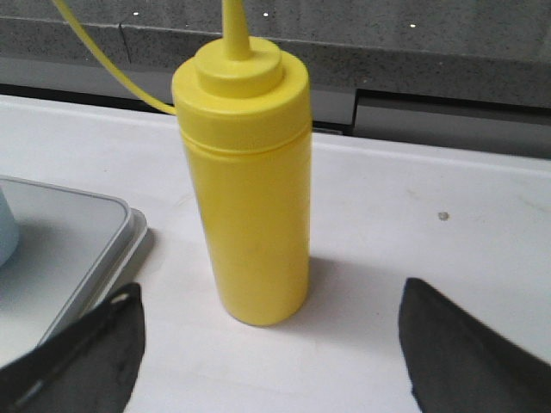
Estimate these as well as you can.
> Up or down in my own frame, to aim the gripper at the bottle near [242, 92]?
up
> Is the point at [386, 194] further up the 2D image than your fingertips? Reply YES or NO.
YES
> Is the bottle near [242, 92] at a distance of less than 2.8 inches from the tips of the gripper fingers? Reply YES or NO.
NO
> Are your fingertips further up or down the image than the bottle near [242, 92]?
down
